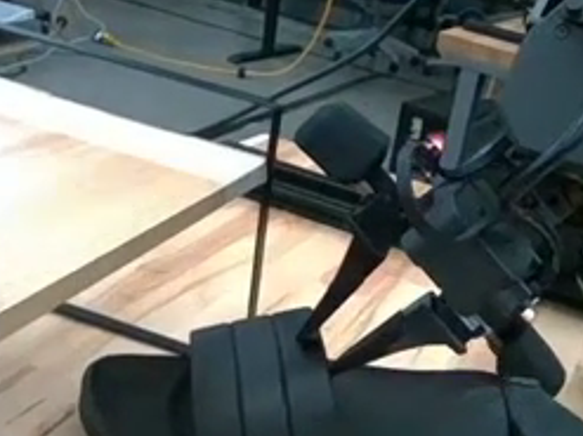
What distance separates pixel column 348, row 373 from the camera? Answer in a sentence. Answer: The distance from the camera to pixel column 348, row 373 is 0.424 meters.
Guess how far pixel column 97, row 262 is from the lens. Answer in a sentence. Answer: Measured from the camera, pixel column 97, row 262 is 0.341 meters away.
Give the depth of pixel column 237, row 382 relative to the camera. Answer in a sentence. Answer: Pixel column 237, row 382 sits 0.423 meters from the camera.
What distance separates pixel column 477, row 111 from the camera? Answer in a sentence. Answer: The distance between the lens and pixel column 477, row 111 is 2.071 meters.
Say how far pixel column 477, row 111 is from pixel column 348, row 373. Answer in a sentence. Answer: The real-world distance between pixel column 477, row 111 and pixel column 348, row 373 is approximately 1.757 meters.
